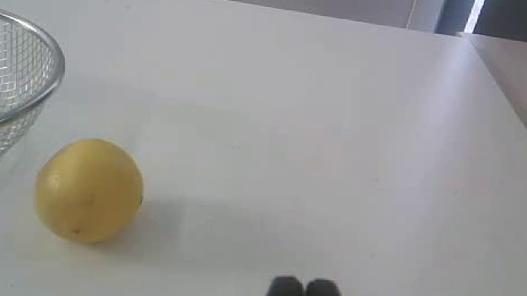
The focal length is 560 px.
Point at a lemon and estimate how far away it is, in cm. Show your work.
Position in the image: (90, 189)
Edge pixels: (50, 231), (127, 154)
Apparent size = √((127 − 50)² + (231 − 154)²) = 109 px
True size ≈ 6.1 cm
Distance = focal length × true size ÷ apparent size = 560 × 6.1 ÷ 109 = 31.3 cm
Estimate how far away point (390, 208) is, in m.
0.419
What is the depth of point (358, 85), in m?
0.576
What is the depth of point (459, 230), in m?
0.411
